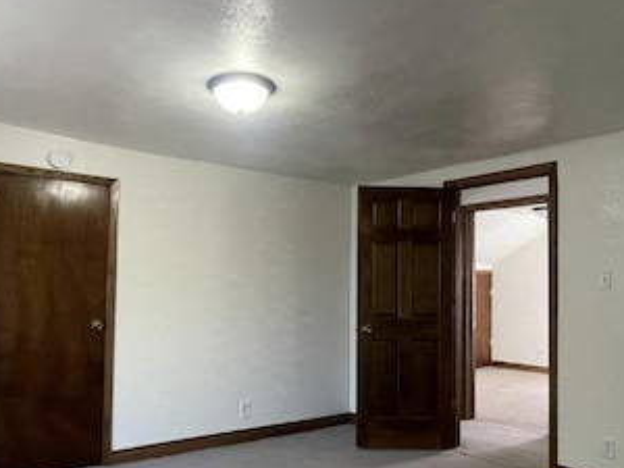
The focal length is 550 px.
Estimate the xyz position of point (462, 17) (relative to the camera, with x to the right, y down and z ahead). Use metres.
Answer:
(0.55, -0.80, 2.20)

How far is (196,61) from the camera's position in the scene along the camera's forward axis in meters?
2.55

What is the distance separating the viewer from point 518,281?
31.7ft

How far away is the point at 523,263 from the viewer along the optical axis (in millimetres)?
9731

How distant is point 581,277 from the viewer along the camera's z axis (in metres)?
3.81

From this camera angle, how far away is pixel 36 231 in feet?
11.6

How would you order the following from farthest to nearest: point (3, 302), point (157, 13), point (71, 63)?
1. point (3, 302)
2. point (71, 63)
3. point (157, 13)

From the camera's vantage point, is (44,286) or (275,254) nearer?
(44,286)

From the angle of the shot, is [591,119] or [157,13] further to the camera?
[591,119]

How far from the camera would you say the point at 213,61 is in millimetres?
2549

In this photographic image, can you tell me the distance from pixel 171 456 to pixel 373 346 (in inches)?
71.0

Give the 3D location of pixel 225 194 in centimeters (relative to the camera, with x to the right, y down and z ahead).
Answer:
(-74, -31, 456)

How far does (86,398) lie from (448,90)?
2.99 meters

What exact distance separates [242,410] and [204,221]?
160cm

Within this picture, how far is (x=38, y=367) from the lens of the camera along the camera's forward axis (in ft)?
11.3

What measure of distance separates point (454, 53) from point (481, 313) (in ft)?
26.2

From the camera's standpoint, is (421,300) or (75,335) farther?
(421,300)

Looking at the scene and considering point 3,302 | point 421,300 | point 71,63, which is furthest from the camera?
point 421,300

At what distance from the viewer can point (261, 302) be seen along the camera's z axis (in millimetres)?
4715

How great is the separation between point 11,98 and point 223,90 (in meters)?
1.26

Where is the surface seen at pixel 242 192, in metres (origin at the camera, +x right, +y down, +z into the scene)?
(-0.61, -0.33, 4.67)

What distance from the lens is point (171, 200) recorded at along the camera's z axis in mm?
4218

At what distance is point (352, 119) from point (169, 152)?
150 centimetres
